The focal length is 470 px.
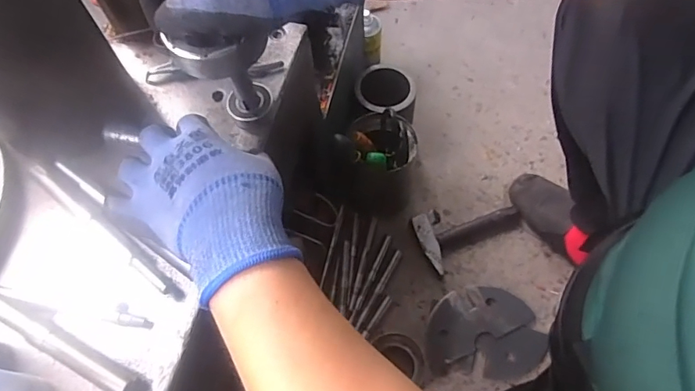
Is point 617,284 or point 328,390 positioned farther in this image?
point 617,284

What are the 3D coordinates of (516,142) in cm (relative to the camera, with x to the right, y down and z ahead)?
(34.2, -10.7, 96.4)

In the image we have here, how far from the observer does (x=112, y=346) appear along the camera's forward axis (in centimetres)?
37.7

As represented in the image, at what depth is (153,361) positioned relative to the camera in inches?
14.39

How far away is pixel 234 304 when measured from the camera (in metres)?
0.269

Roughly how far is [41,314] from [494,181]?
0.771 m

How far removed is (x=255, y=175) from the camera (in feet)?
1.058

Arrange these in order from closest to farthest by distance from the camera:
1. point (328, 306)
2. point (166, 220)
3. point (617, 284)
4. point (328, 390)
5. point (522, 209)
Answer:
point (328, 390), point (328, 306), point (166, 220), point (617, 284), point (522, 209)

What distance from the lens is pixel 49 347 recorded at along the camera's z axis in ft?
1.161

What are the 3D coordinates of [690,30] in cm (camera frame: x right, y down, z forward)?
(33.4, -16.1, 46.5)

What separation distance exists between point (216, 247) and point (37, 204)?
0.254m

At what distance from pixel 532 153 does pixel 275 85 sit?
63.7 cm

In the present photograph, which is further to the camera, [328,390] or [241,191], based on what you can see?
[241,191]

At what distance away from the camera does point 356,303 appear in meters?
0.801

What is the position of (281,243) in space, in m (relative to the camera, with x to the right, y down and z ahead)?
(-0.040, 0.029, 0.284)

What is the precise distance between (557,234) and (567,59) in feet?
1.196

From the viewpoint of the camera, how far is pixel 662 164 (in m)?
0.461

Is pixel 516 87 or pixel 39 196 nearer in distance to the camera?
pixel 39 196

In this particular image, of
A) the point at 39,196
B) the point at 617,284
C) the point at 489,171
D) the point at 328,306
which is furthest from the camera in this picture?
the point at 489,171

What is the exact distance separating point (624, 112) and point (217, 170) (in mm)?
449

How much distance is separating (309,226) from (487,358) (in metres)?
0.356

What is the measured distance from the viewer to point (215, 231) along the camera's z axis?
0.944ft

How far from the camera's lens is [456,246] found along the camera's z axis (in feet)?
2.804
